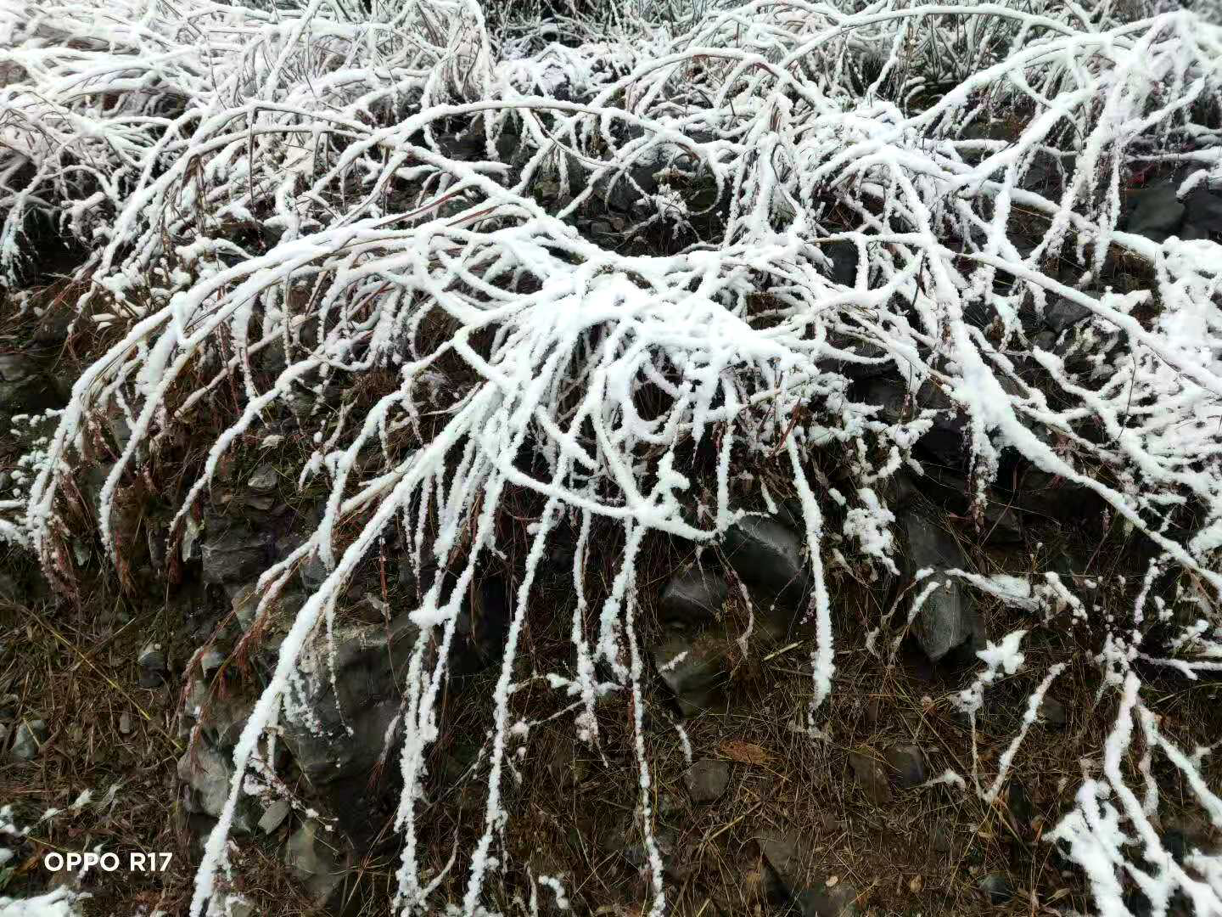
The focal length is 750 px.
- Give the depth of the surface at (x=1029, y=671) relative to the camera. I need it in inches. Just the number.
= 37.3
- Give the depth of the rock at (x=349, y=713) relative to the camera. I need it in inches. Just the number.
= 36.4
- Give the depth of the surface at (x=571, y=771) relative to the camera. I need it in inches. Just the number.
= 36.6
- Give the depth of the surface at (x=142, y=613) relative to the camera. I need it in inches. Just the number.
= 44.8
